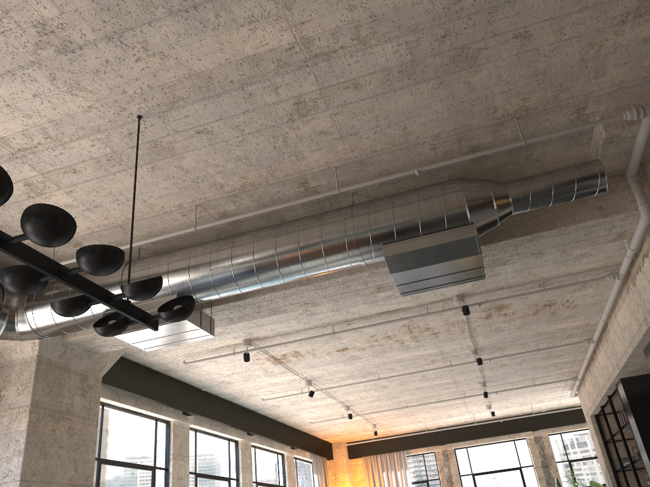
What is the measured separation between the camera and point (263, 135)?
3713 millimetres

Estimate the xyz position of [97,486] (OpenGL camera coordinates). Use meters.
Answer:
(-2.55, -2.73, -6.31)

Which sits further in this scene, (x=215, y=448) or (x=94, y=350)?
(x=215, y=448)

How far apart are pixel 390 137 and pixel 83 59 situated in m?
1.96

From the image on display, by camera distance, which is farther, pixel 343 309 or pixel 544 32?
pixel 343 309

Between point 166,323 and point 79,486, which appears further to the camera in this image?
point 79,486

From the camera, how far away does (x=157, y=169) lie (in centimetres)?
391

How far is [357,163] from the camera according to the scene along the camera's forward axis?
4.10m

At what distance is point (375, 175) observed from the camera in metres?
4.26

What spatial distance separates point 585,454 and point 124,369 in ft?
36.6

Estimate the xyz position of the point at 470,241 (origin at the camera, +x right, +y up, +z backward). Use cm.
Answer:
(100, 2, -387)

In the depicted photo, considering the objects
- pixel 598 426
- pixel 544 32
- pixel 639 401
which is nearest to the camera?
pixel 544 32

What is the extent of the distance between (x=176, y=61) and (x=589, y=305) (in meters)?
5.96

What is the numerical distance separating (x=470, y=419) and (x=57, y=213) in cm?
1302

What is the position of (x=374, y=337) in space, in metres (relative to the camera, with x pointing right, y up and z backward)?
(0.64, -1.21, -7.25)

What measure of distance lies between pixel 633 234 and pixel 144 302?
13.0ft

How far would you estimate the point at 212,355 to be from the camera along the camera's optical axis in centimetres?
719

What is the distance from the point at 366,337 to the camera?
7191 mm

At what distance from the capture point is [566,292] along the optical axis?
652 centimetres

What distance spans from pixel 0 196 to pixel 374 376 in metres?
7.70

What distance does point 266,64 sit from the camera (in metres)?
3.18

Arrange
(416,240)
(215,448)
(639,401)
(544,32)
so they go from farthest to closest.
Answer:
(215,448), (639,401), (416,240), (544,32)

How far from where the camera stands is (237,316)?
520 centimetres
